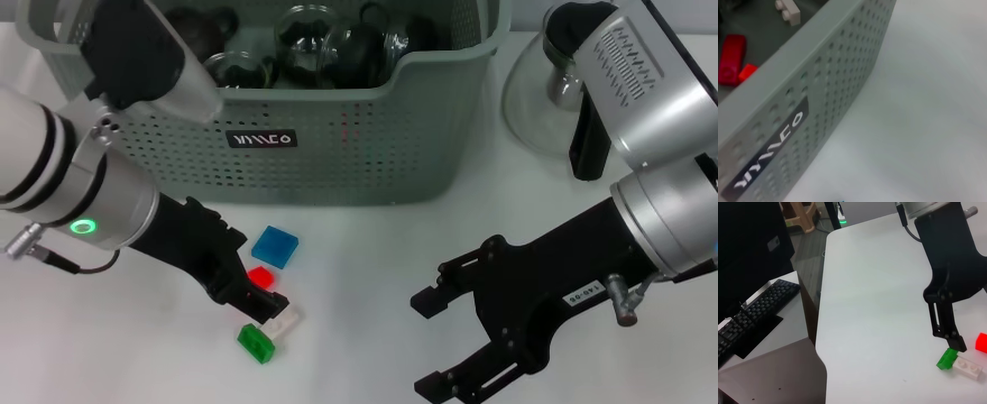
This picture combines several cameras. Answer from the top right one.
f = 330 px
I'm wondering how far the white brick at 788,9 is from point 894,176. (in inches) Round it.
7
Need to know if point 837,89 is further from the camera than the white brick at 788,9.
No
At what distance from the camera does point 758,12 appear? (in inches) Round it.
13
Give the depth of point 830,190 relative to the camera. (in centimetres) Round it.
25
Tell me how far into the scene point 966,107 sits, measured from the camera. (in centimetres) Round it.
30
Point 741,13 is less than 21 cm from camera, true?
No
